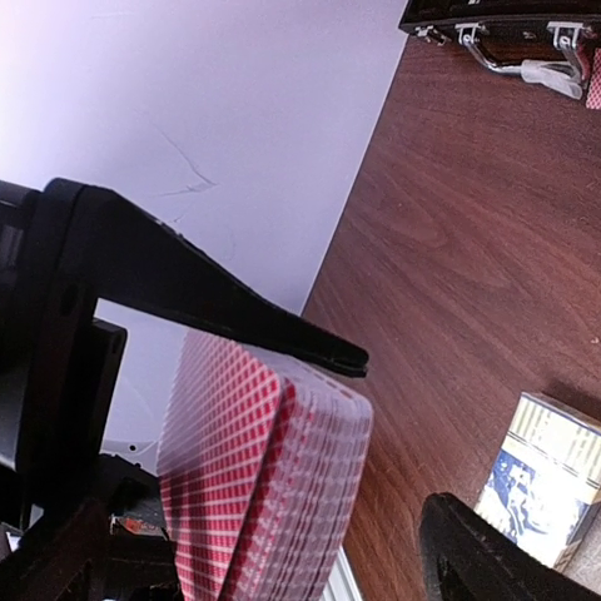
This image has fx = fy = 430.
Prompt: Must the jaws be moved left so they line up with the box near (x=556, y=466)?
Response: Nope

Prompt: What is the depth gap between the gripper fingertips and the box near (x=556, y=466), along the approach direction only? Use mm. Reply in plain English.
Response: Moving straight along its axis, the tool tip reaches the level of the box near (x=556, y=466) after 54 mm.

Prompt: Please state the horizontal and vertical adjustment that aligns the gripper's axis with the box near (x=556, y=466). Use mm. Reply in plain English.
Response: To line the gripper up with the box near (x=556, y=466) in its own frame, it should move 146 mm right and 55 mm down.

